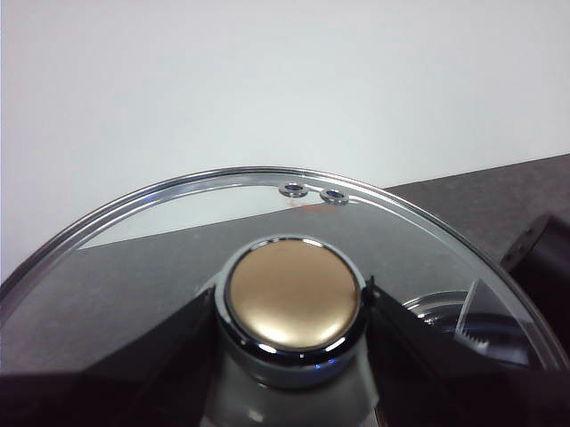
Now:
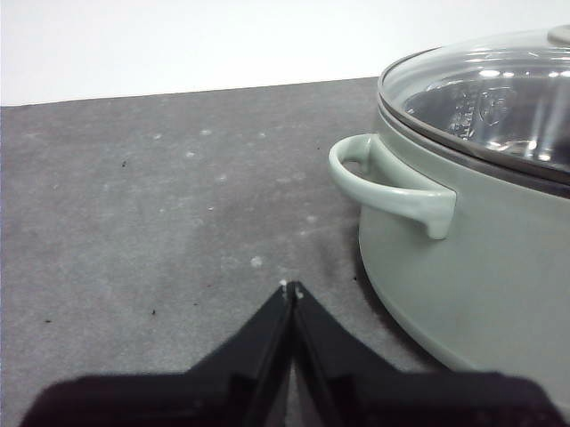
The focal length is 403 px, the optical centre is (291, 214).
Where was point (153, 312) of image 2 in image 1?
out of view
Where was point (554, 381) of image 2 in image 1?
out of view
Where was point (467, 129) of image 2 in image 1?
hidden
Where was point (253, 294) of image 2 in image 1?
out of view
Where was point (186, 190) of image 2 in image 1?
hidden
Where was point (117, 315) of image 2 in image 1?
out of view
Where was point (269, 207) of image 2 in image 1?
hidden
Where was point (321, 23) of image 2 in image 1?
[325, 163]
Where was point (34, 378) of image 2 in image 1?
out of view
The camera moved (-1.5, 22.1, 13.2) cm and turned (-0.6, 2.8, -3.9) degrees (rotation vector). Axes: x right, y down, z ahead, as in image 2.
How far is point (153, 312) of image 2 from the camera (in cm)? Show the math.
Match in image 1: out of view, so can't triangulate
Depth ≈ 28.8 cm
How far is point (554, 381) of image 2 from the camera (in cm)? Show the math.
Match in image 1: out of view, so can't triangulate
Depth ≈ 17.3 cm
